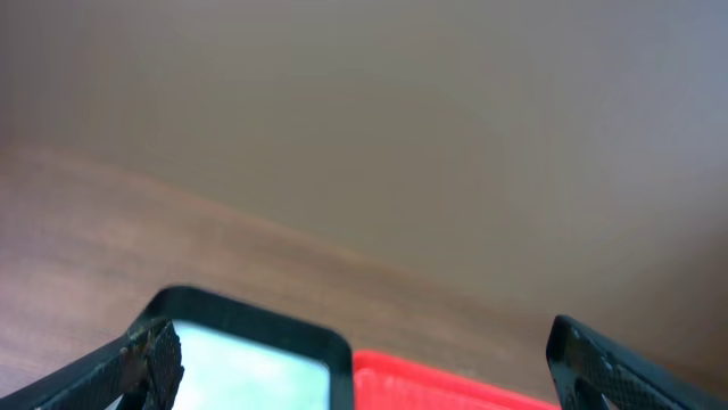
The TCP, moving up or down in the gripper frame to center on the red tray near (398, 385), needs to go 27cm down.
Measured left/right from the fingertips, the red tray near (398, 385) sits 4cm to the right.
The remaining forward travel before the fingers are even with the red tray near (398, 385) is 20cm.
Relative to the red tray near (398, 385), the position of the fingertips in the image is higher.
